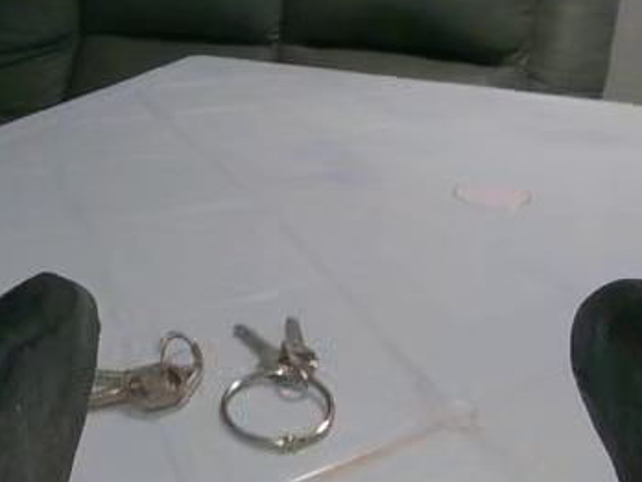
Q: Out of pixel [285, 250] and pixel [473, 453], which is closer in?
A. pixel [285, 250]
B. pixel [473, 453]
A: B
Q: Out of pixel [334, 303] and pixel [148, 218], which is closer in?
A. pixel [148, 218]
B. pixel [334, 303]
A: B
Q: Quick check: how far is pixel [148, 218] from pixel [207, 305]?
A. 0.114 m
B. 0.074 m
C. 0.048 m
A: A
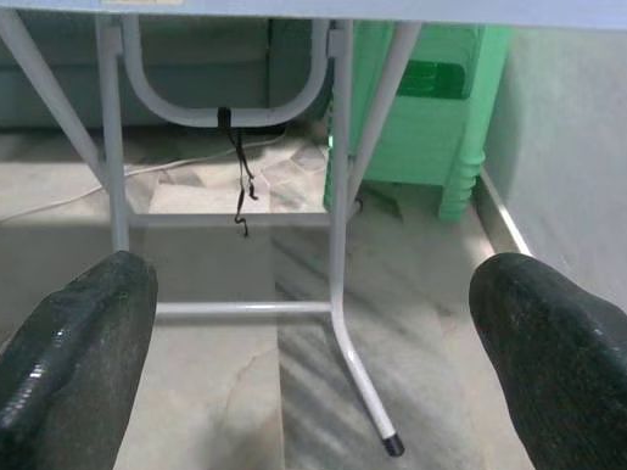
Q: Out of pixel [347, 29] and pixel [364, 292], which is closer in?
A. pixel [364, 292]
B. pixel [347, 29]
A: B
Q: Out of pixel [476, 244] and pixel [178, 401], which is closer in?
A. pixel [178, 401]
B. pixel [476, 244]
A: A
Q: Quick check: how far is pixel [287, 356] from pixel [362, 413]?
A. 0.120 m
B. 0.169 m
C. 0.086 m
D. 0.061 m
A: B
